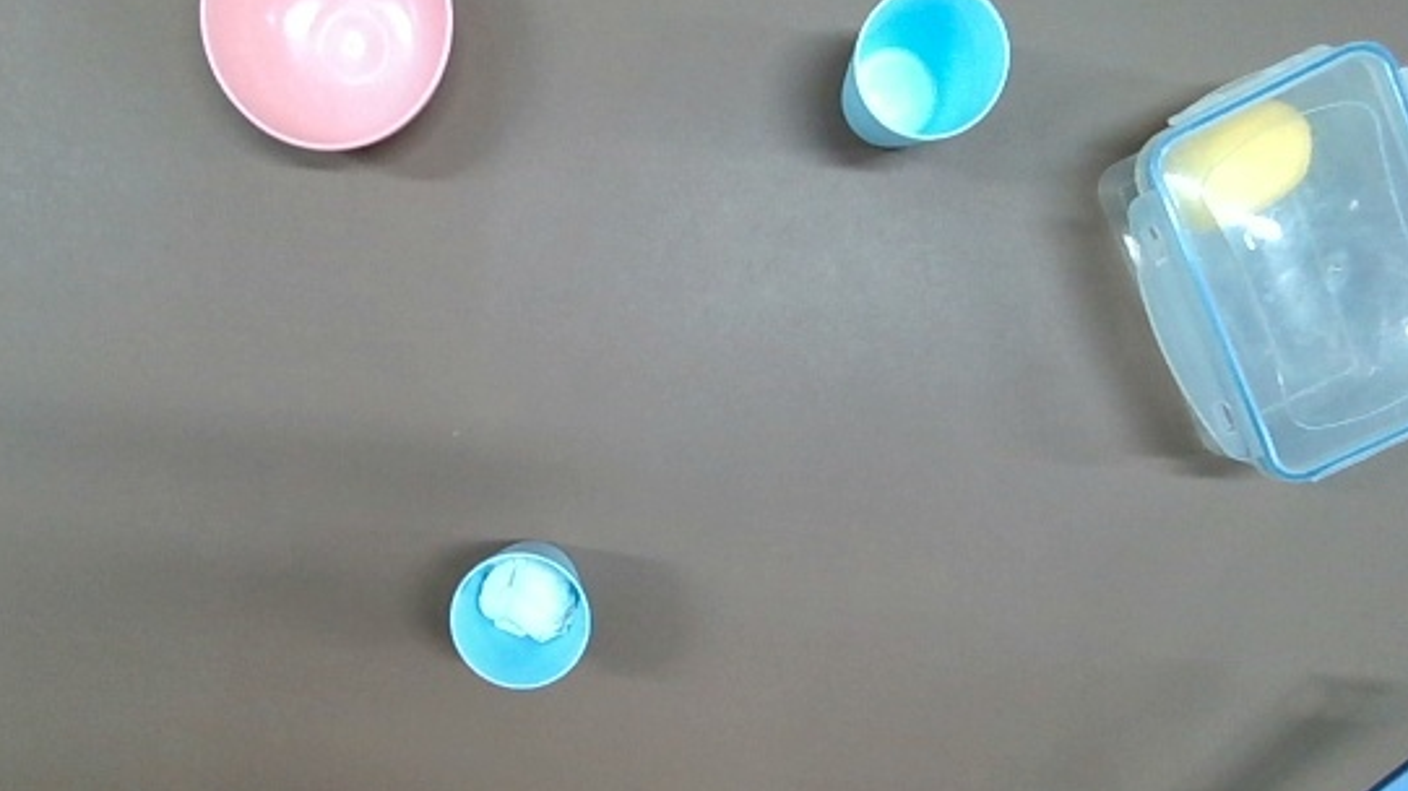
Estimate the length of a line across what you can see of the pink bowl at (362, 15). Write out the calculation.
Physical span ≈ 13.5 cm
Edges: (201, 15), (451, 15)
Span in pixels = 451 − 201 = 250 px
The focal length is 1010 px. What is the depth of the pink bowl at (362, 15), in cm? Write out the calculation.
Depth = focal length × physical span / span in pixels = 1010 × 13.5 / 250 = 54.5 cm
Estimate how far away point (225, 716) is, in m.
0.647
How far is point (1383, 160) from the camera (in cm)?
51.0
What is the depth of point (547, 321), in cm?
60.0
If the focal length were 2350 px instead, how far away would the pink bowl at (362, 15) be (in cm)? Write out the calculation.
Depth = focal length × physical span / span in pixels = 2350 × 13.5 / 250 = 126.9 cm
